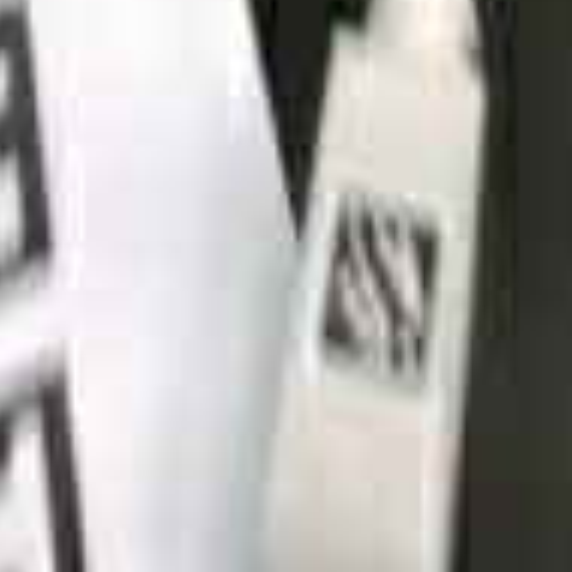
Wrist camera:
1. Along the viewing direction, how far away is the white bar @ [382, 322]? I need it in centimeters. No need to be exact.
The white bar @ [382, 322] sits about 17 centimeters away.
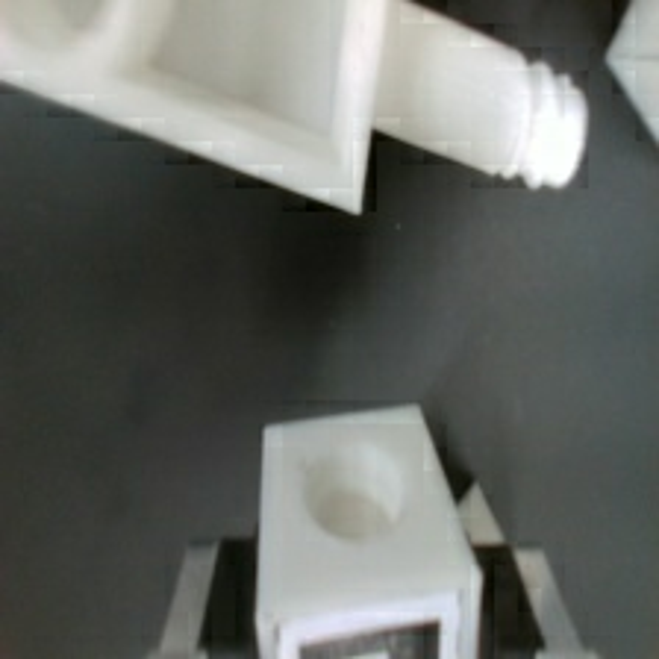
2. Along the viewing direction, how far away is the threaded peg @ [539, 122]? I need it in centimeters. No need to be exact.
The threaded peg @ [539, 122] sits about 9 centimeters away.
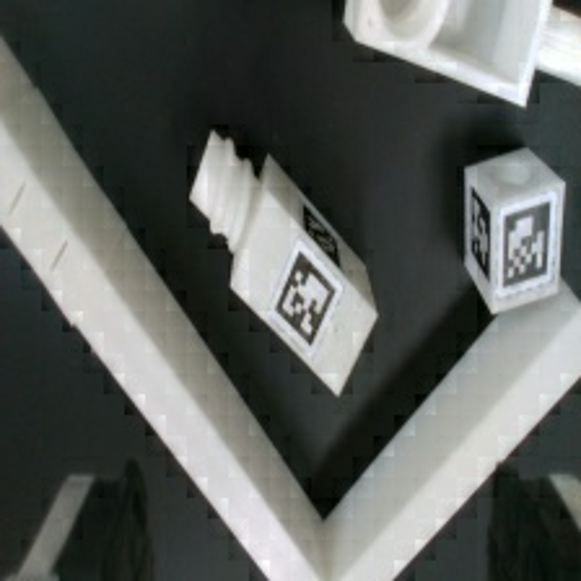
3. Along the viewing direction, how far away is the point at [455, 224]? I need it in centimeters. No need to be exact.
The point at [455, 224] sits about 21 centimeters away.
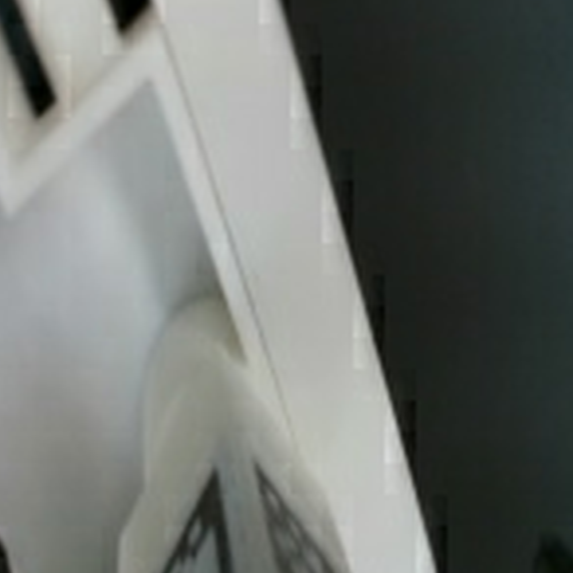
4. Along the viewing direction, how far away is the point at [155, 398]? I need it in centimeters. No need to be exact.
The point at [155, 398] sits about 15 centimeters away.
